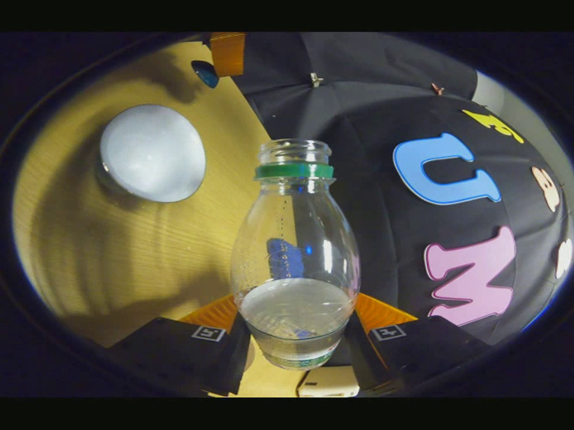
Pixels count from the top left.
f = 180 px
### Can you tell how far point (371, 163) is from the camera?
about 50.0 centimeters

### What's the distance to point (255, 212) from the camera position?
about 8.6 centimeters

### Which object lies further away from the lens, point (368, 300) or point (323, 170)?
point (368, 300)

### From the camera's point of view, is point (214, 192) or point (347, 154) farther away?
point (347, 154)

